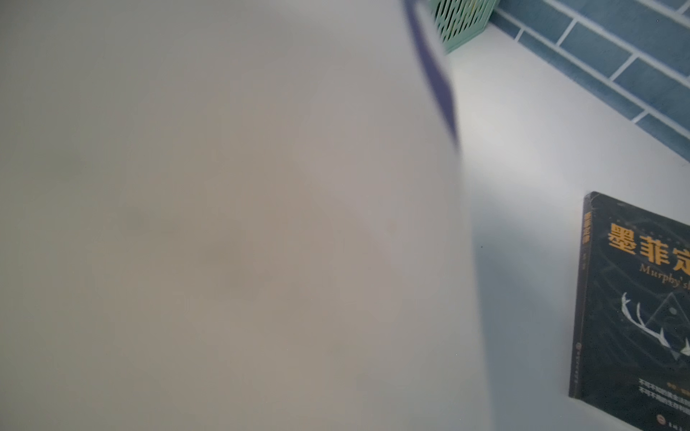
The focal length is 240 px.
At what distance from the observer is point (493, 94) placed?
35.7 centimetres

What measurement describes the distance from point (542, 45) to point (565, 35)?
33mm

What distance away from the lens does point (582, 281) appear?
24.6 cm

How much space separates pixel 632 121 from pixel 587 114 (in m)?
0.063

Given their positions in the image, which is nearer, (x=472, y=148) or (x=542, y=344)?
(x=542, y=344)

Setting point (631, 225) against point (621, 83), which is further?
point (621, 83)

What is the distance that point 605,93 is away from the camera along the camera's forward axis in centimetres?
35.8

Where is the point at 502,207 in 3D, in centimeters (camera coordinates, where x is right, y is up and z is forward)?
(18.0, 1.7, 28.4)

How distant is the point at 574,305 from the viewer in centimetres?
24.2

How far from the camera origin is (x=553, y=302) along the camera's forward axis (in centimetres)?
24.3

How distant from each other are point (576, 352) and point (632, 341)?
0.050m

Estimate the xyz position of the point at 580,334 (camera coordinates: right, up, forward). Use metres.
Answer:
(0.216, -0.096, 0.224)

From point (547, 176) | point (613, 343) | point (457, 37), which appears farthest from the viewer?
point (457, 37)

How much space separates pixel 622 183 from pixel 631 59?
0.538 ft

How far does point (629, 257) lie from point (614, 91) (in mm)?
250

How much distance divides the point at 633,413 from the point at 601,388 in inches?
0.99

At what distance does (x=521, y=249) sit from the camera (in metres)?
0.264

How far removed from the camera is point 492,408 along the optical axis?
8.18 inches

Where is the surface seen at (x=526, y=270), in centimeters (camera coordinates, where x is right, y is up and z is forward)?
(18.7, -4.6, 25.5)

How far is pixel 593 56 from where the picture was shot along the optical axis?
0.353 meters

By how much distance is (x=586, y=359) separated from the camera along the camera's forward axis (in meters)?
0.215

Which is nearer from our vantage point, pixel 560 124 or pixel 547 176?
pixel 547 176

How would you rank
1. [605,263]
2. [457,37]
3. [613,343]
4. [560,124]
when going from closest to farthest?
[613,343]
[605,263]
[560,124]
[457,37]
